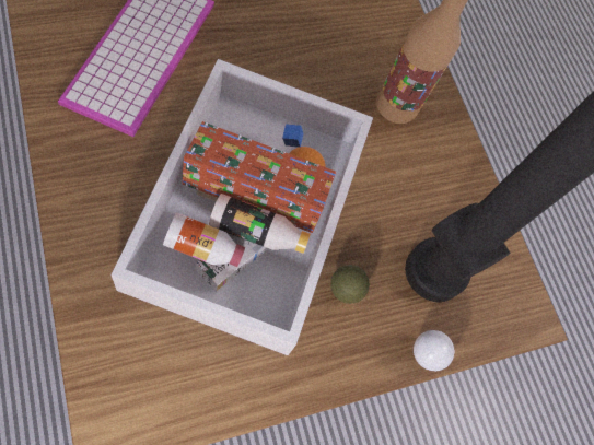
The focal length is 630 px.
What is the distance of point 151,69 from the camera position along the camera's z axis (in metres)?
1.03

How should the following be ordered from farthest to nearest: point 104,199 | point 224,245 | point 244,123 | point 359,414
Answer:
point 359,414 → point 244,123 → point 104,199 → point 224,245

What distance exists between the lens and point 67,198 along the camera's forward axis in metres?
0.94

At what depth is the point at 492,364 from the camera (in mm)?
1659

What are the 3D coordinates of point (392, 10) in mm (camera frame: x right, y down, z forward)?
(178, -397, 1181)

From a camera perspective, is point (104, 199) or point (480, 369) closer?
point (104, 199)

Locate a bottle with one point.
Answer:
(256, 224)

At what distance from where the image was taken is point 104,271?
0.91m

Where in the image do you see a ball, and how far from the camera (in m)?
[433, 350], 0.886 m

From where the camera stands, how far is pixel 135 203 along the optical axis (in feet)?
3.13

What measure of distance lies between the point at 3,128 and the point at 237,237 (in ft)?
3.54

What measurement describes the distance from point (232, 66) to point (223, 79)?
31mm

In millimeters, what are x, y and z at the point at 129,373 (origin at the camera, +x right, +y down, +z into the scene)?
(-227, 205, 861)

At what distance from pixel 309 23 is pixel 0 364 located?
3.417ft

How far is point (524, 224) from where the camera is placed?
736 mm

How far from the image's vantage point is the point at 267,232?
878mm

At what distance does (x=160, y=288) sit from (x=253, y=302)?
14.9 centimetres

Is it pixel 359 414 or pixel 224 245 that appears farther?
pixel 359 414

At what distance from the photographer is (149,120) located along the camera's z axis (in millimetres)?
1012
